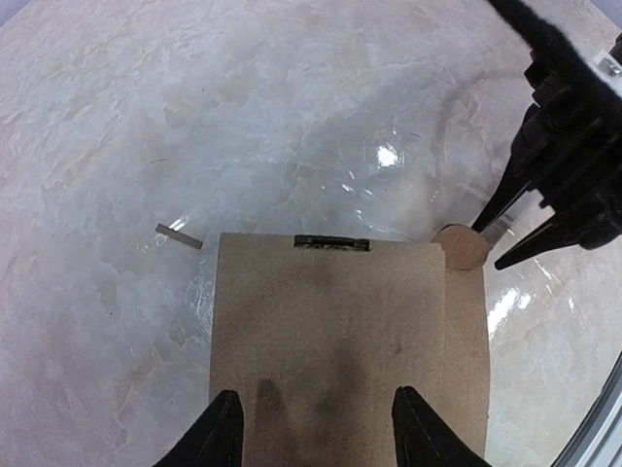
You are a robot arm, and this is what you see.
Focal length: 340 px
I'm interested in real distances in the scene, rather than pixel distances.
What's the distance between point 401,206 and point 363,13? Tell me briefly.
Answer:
Somewhere around 17.1 cm.
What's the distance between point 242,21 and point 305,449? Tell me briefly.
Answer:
Somewhere around 28.2 cm.
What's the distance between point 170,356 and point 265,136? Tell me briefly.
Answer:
Somewhere around 14.2 cm.
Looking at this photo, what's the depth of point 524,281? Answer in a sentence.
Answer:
It's about 18.7 cm away.
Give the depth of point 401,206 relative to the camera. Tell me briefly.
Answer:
Estimated at 19.7 cm.
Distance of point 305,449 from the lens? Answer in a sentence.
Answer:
I'd estimate 10.5 cm.
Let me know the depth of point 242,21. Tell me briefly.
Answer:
Somewhere near 23.4 cm.
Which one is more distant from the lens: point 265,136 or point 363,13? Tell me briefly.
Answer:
Probably point 363,13.
